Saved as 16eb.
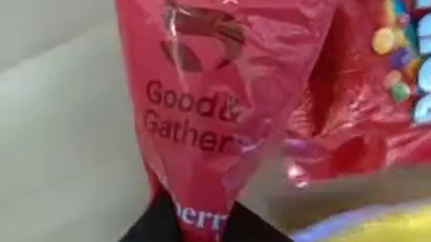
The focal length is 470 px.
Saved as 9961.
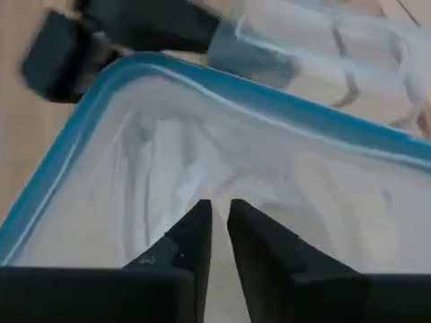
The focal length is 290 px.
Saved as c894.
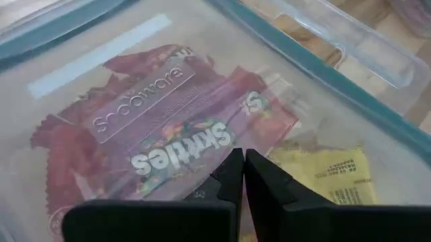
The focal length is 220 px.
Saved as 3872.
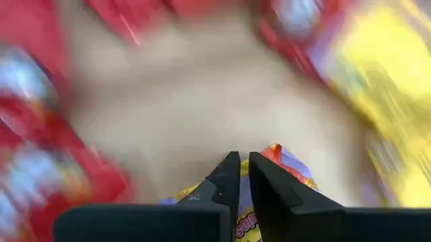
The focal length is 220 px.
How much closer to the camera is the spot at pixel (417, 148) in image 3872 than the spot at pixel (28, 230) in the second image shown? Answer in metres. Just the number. 0.036
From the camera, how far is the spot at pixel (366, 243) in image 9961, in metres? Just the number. 0.137
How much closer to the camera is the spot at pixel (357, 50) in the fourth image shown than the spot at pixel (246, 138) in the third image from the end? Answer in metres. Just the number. 0.033
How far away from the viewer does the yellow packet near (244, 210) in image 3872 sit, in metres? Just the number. 0.100
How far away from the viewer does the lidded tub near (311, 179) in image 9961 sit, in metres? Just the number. 0.149
